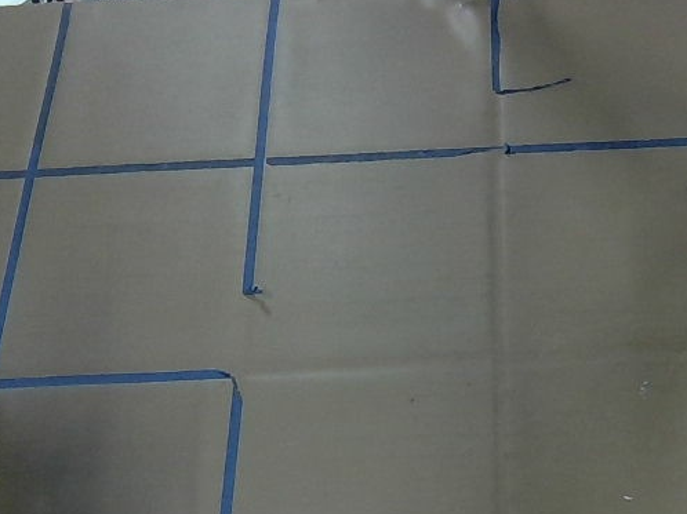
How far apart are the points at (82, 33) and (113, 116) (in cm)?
13.0
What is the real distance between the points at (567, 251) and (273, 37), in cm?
42.0
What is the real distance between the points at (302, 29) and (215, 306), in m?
0.35
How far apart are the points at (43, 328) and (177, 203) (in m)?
0.18
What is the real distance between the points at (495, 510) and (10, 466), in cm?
44.1
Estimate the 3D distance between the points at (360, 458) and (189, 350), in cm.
20.0
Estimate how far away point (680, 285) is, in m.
0.91
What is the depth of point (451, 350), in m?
0.89
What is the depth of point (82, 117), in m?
1.03
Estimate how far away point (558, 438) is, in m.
0.85
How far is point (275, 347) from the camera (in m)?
0.91
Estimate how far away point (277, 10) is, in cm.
108.3
